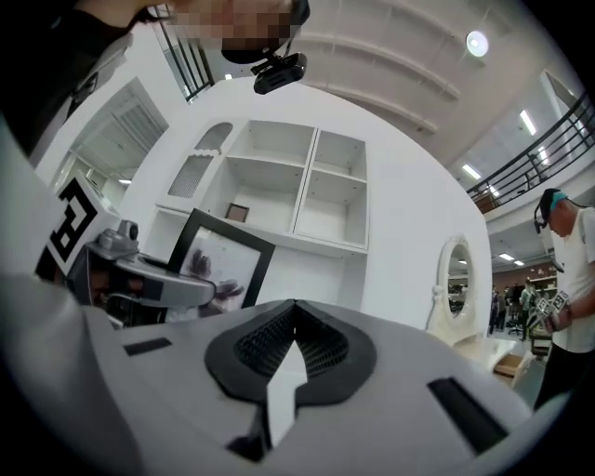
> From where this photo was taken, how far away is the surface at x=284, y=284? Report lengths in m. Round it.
0.70 meters
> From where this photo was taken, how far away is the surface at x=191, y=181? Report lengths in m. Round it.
0.54 meters
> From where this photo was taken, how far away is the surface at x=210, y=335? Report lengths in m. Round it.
0.05 meters
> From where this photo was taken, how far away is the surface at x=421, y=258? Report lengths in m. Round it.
0.74 meters
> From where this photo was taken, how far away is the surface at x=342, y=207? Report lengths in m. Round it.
0.80 meters
